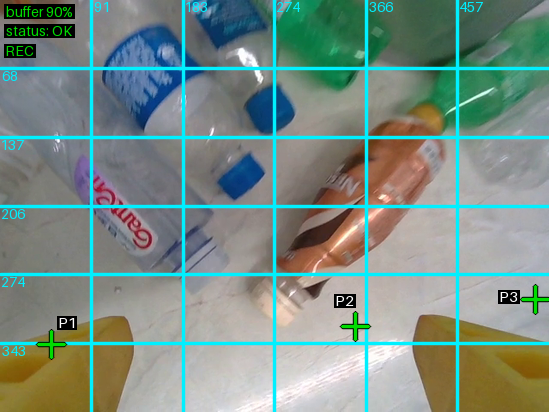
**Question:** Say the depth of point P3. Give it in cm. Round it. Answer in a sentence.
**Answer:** That's 29 centimetres.

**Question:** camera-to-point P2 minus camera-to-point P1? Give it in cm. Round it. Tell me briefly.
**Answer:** Estimated 18 centimetres.

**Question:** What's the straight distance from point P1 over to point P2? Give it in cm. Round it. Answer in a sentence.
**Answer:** I'd say 22 centimetres.

